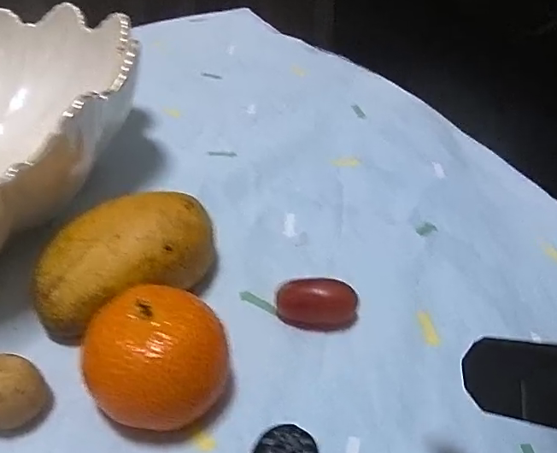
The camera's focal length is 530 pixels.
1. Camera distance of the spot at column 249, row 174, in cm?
The camera is 26.8 cm from the spot at column 249, row 174.
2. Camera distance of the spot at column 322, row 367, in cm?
The camera is 17.8 cm from the spot at column 322, row 367.
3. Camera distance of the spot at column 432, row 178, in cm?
The camera is 27.2 cm from the spot at column 432, row 178.
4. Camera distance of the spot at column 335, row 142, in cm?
The camera is 29.5 cm from the spot at column 335, row 142.
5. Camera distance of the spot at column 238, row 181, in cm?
The camera is 26.3 cm from the spot at column 238, row 181.
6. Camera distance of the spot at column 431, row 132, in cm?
The camera is 30.8 cm from the spot at column 431, row 132.
